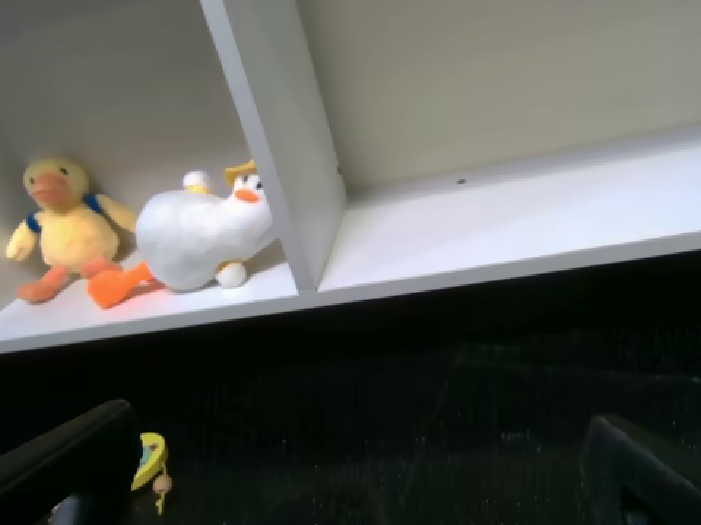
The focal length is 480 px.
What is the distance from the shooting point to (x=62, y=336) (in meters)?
0.372

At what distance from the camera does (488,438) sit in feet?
0.951

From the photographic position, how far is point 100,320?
370mm

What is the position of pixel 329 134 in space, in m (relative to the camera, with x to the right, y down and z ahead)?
(-0.019, -0.120, 0.453)

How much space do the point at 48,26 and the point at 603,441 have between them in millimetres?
497

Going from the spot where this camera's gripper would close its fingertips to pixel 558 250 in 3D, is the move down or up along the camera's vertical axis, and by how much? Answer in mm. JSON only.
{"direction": "up", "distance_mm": 39}

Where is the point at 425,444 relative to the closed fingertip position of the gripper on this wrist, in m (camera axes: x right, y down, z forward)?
(0.044, 0.083, 0.199)

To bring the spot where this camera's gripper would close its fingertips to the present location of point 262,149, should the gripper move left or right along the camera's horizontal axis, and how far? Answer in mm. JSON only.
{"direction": "left", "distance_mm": 55}

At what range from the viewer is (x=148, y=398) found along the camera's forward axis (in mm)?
414

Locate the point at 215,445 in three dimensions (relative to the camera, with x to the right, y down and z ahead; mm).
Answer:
(-96, 132, 344)

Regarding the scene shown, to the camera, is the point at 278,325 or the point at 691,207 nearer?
the point at 691,207

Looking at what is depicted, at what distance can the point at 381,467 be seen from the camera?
0.292 metres

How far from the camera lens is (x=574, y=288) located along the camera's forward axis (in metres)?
0.390

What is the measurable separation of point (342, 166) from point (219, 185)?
14.1 centimetres

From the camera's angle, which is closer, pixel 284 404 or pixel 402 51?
pixel 284 404

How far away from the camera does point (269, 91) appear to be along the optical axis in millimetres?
296

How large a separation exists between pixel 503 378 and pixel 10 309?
16.50 inches

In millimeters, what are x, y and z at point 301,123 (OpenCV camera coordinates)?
(-36, -105, 362)

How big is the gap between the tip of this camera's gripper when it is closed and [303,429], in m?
0.255

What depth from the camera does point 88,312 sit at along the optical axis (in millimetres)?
385

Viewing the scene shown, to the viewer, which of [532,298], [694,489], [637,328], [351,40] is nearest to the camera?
[694,489]

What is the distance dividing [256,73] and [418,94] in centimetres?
21.5

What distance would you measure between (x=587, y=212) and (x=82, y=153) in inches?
17.47

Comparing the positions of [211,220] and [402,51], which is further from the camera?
[402,51]

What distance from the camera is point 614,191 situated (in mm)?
354

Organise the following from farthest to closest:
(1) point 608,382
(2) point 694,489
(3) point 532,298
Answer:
(3) point 532,298, (1) point 608,382, (2) point 694,489

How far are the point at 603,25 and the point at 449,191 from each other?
0.201 m
